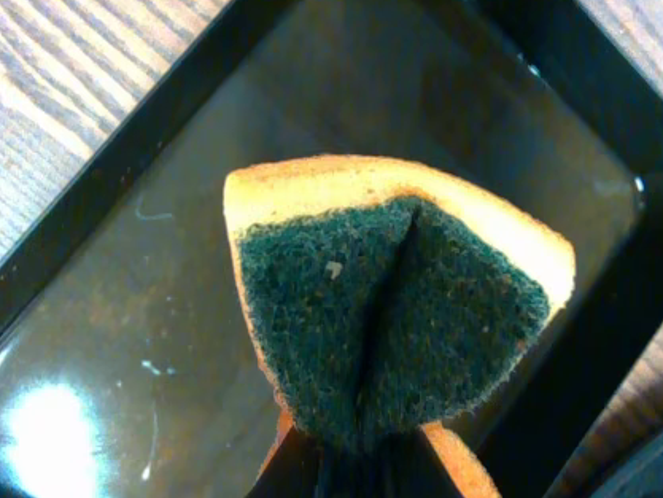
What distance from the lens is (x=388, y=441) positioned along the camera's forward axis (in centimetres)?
7.4

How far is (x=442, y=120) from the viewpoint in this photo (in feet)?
0.673

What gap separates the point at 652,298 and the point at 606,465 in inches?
3.61

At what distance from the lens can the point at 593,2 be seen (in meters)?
0.221

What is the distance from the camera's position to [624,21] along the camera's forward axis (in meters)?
0.225

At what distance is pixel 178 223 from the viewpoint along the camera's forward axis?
7.37 inches

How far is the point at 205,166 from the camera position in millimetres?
187

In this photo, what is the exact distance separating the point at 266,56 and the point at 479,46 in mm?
87

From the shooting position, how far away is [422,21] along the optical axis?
0.201 metres

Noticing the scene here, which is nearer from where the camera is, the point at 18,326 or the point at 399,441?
the point at 399,441

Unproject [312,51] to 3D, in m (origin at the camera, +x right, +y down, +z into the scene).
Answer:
(-0.007, -0.074, 0.193)

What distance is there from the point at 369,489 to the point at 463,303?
3.1cm

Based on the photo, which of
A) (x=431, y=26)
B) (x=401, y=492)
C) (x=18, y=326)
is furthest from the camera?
(x=431, y=26)

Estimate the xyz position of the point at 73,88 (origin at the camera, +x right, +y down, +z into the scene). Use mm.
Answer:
(-89, -56, 180)

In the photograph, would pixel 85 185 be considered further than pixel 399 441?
Yes

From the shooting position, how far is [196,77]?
169 mm

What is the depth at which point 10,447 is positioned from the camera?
0.593 ft

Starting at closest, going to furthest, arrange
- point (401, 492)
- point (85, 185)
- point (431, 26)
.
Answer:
point (401, 492) < point (85, 185) < point (431, 26)

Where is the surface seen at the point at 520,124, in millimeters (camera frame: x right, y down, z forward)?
(79, -52, 212)

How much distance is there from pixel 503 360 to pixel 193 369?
145 millimetres

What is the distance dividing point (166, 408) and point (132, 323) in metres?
0.033
